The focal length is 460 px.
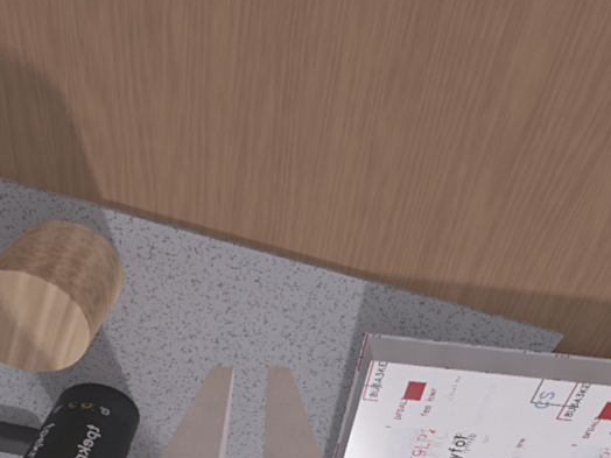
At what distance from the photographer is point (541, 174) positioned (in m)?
0.209

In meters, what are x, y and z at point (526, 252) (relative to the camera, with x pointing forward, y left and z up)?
(0.227, -0.107, -0.012)

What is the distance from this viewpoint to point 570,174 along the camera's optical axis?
0.688 ft

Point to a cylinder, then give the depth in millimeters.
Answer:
(42, 296), 177 millimeters

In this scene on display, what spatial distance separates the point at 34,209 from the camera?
20.9 cm

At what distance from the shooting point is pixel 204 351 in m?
0.248

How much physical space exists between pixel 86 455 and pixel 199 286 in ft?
0.331

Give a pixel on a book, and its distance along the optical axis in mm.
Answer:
(498, 438), 250 mm

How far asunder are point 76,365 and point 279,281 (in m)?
0.129

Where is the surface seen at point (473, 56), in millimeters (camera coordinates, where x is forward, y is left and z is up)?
(187, -66, 68)

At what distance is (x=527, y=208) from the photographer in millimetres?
217

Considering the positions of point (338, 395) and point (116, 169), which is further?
point (338, 395)

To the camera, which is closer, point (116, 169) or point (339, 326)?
point (116, 169)

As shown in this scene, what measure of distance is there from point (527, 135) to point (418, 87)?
53 millimetres

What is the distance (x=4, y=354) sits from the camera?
0.623ft

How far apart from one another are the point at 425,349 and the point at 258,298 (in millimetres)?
92

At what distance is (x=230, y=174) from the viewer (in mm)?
206

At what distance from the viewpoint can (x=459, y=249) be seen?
0.226 metres
